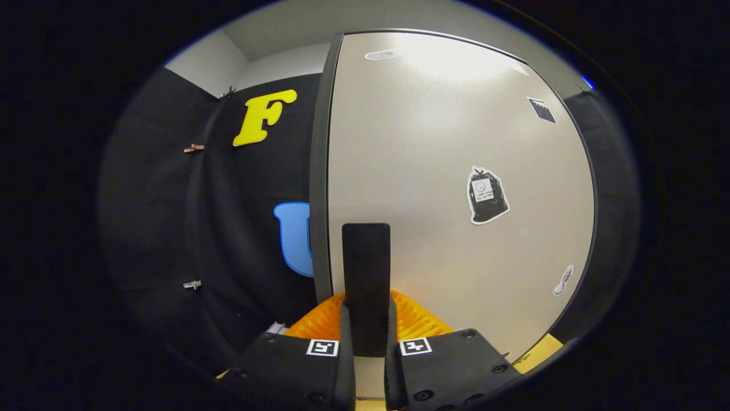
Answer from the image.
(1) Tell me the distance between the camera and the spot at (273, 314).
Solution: 0.547 meters
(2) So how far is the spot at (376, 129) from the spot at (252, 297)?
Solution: 0.772 meters
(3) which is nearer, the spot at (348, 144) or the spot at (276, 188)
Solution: the spot at (348, 144)
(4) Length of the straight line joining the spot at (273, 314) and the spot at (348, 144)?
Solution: 0.738 meters
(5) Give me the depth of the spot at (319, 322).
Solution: 0.089 meters
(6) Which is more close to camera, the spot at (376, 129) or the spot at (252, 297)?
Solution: the spot at (376, 129)
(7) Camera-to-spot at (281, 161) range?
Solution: 0.575 meters
